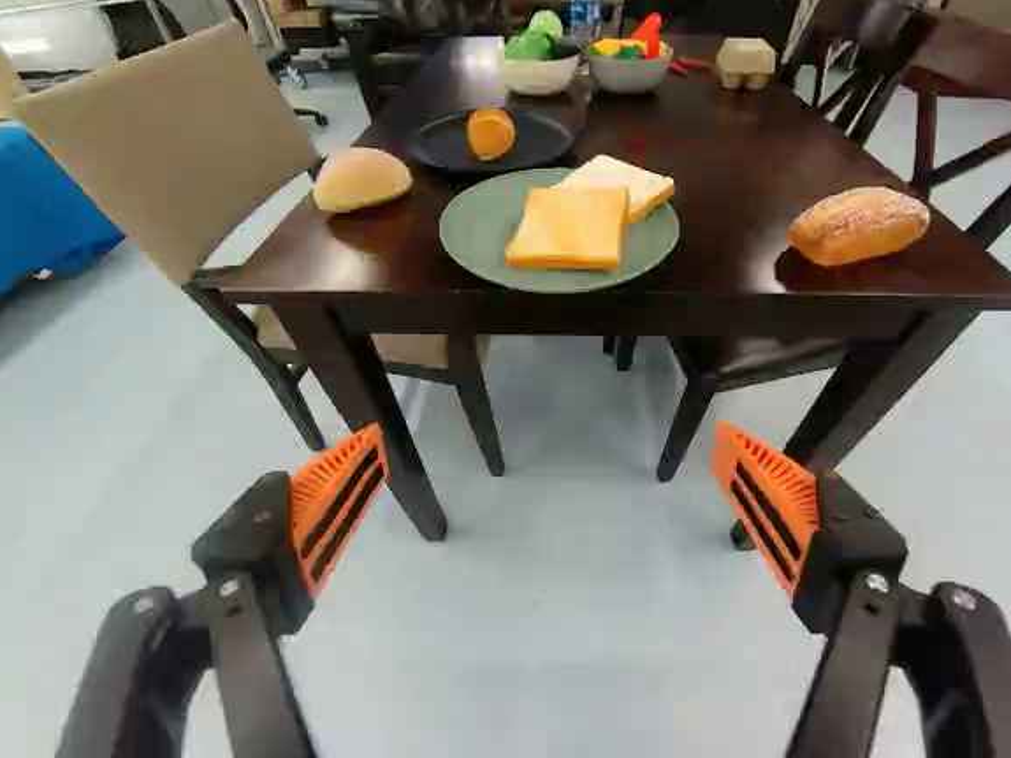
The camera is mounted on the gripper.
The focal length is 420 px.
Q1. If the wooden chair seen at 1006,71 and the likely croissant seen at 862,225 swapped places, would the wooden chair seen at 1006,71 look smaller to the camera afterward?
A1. No

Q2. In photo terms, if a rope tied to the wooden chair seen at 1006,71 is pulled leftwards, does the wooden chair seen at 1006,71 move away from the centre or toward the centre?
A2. Toward the centre

